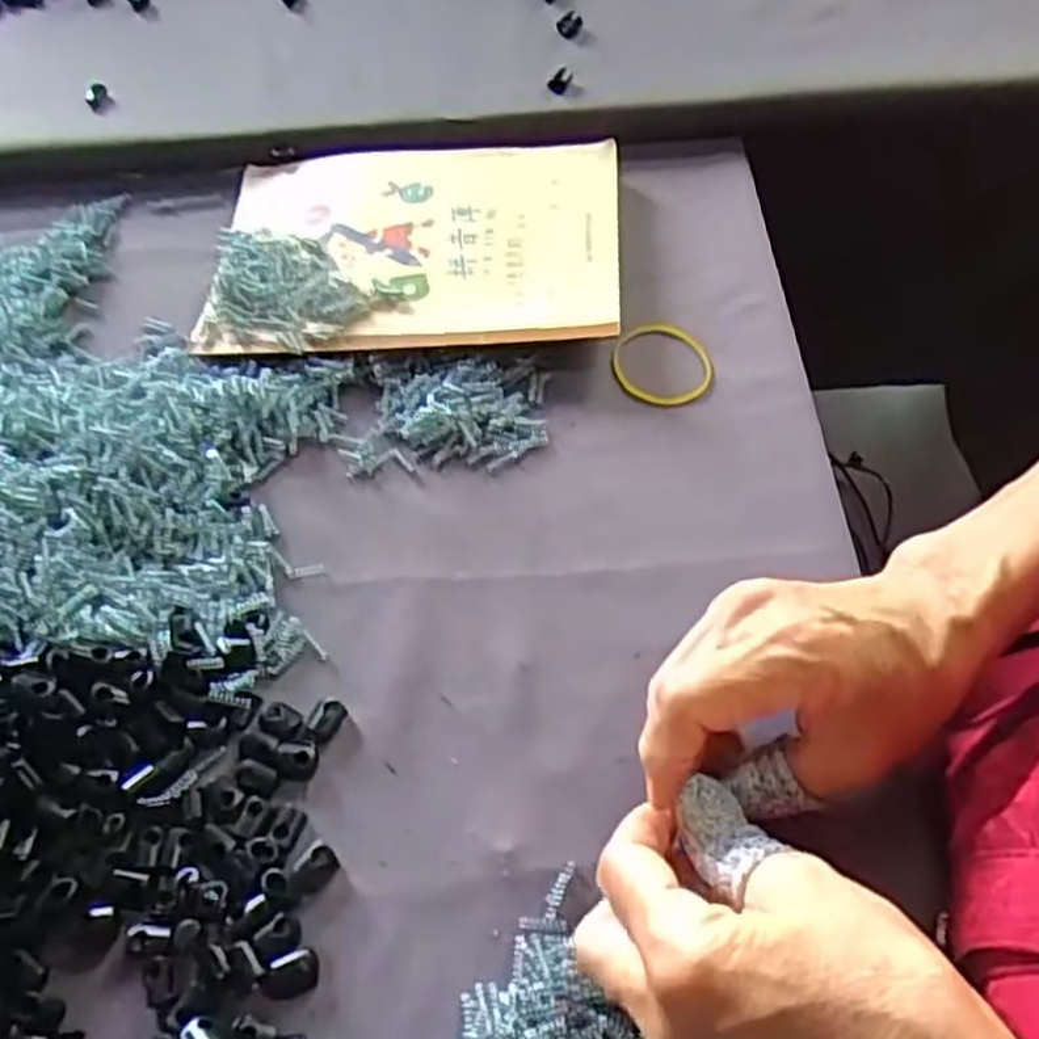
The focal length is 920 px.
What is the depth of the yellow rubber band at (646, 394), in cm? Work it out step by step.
Opposite edges: (610, 366), (713, 366)
Real size ≈ 4.8 cm
Size in pixels = 713 - 610 = 103 px
Distance = focal length * real size / size in pixels = 920 * 4.8 / 103 = 42.9 cm
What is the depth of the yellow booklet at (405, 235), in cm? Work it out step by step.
Opposite edges: (220, 257), (618, 241)
Real size ≈ 20.3 cm
Size in pixels = sqrt((618 - 220)^2 + (257 - 241)^2) = 398 px
Distance = focal length * real size / size in pixels = 920 * 20.3 / 398 = 46.9 cm
